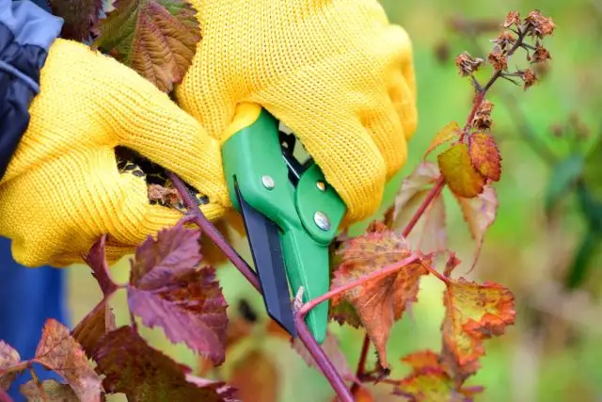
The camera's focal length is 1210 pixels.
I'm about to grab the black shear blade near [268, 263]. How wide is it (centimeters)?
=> 1.4 centimeters
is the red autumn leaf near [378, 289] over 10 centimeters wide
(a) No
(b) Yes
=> a
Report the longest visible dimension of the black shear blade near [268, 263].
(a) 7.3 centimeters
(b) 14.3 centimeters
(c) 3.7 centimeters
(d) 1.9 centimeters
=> a
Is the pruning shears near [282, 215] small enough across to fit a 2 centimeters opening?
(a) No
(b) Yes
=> a
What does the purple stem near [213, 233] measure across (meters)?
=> 0.005 meters
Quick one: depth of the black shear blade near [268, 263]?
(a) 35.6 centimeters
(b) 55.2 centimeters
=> b
